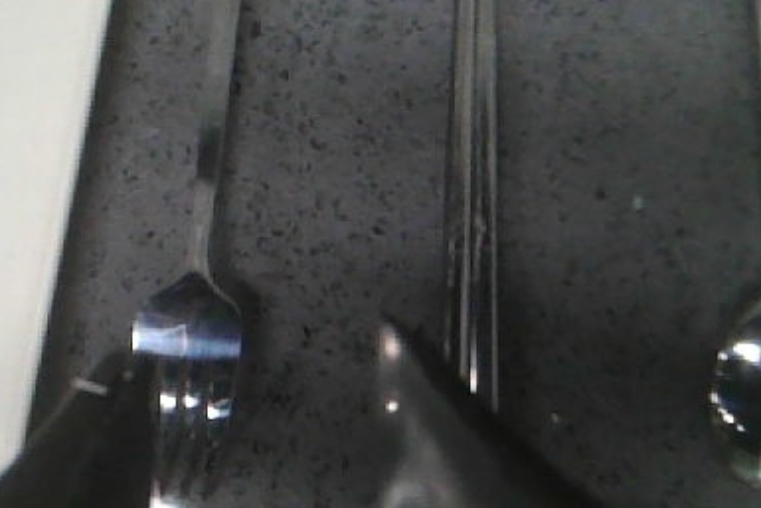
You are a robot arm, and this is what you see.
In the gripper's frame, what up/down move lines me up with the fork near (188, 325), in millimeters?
down by 42 millimetres
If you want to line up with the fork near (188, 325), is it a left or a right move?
left
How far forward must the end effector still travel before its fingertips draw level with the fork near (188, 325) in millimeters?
roughly 94 millimetres
